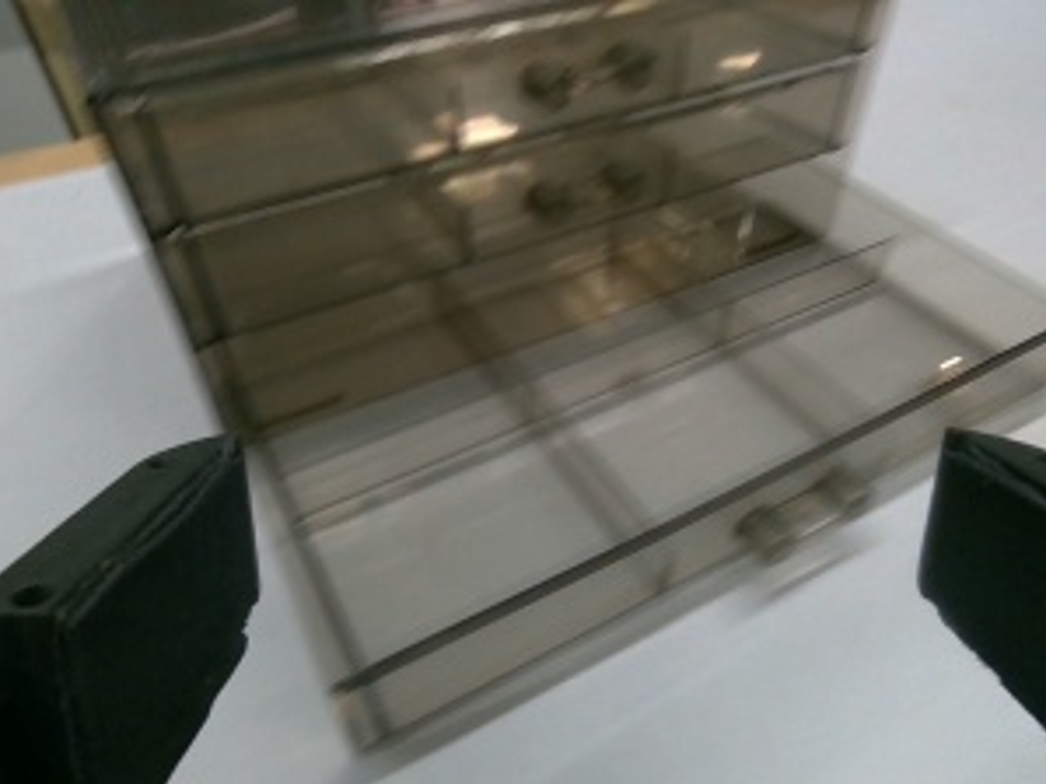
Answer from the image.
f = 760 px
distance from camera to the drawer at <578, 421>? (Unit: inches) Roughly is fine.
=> 9 in or so.
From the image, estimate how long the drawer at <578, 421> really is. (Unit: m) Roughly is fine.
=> Roughly 0.23 m.
